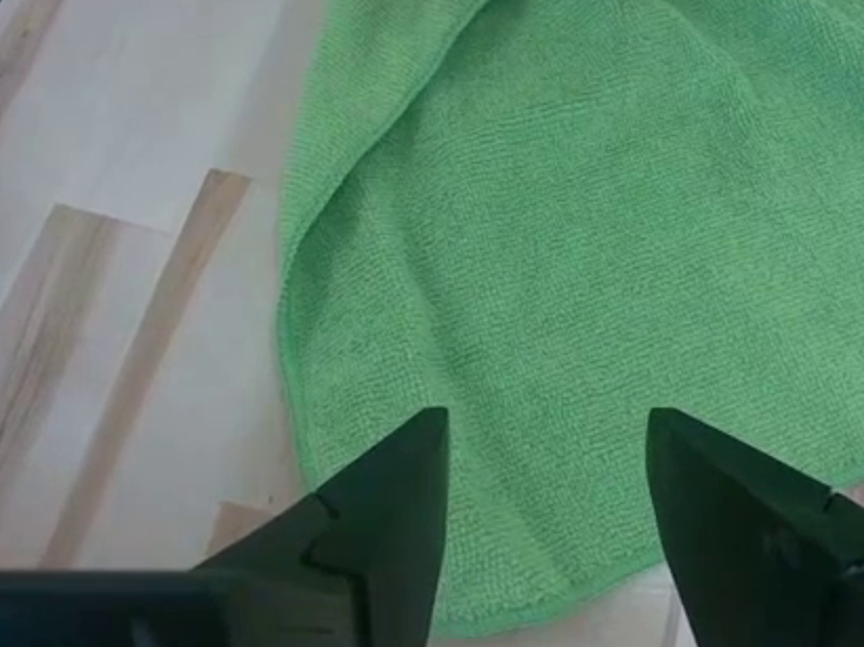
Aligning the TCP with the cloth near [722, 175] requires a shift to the right.
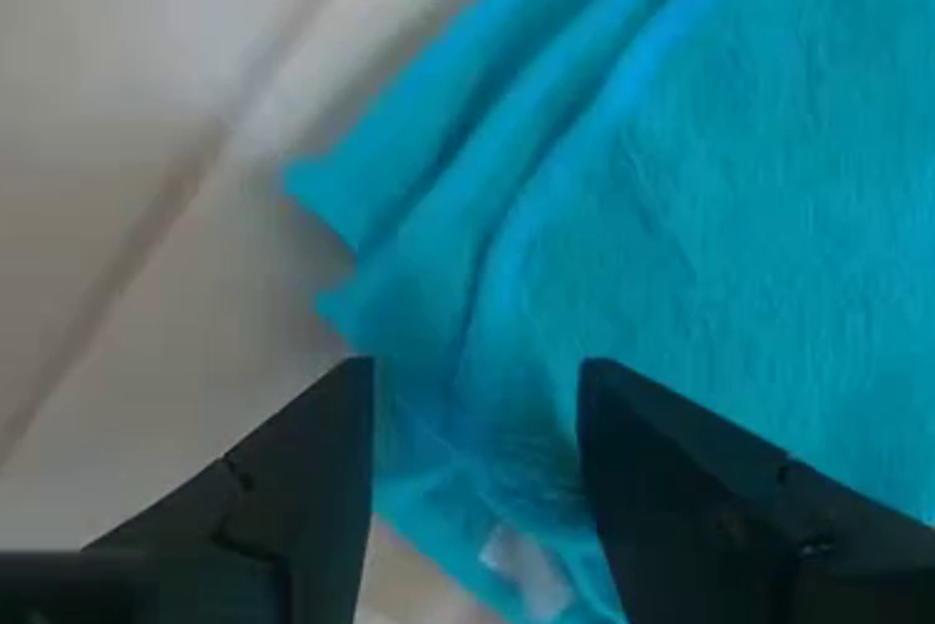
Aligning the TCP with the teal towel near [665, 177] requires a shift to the right.
